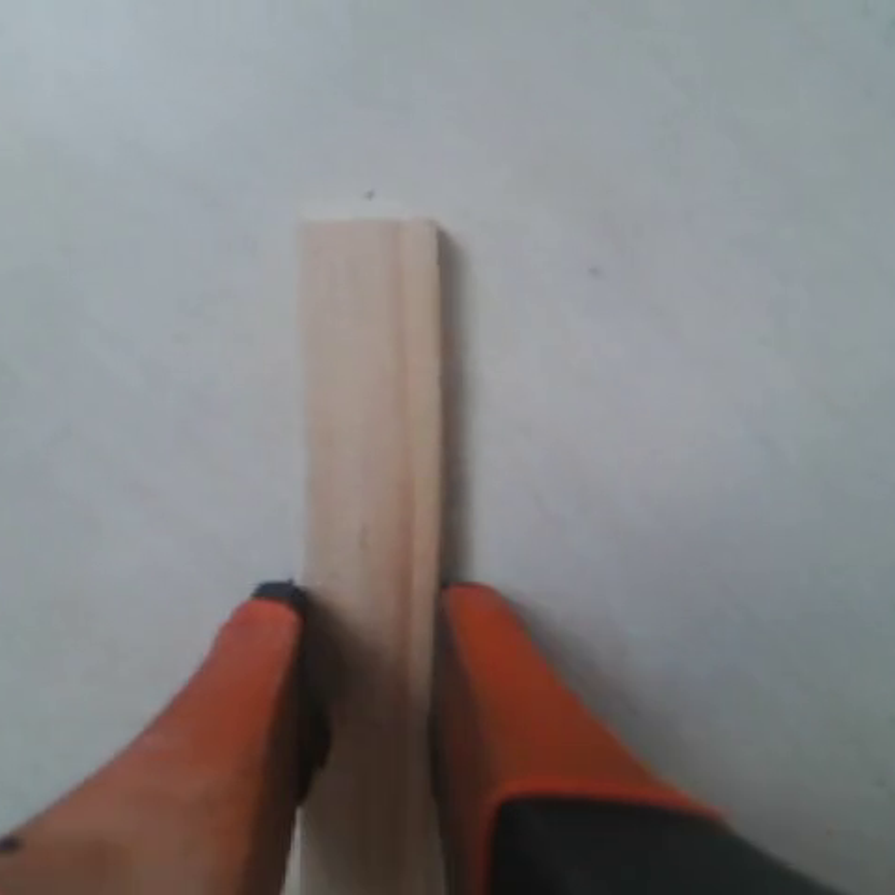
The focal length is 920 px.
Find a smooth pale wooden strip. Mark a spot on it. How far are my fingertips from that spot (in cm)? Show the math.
Where the fingertips would meet: pixel (375, 653), depth ≈ 12.0 cm
Smooth pale wooden strip: pixel (368, 271), depth ≈ 11.2 cm
Forward = object depth − fingertip depth = 11.2 − 12.0 = -0.8 cm
Right of the fingertips ≈ -0.1 cm
Down from the fingertips ≈ -4.9 cm
Total distance = √(forward² + right² + down²) = √((-0.8)² + (-0.1)² + (-4.9)²) = 5.0 cm
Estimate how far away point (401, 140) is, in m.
0.111
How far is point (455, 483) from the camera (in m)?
0.117
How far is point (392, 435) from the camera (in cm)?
11.3
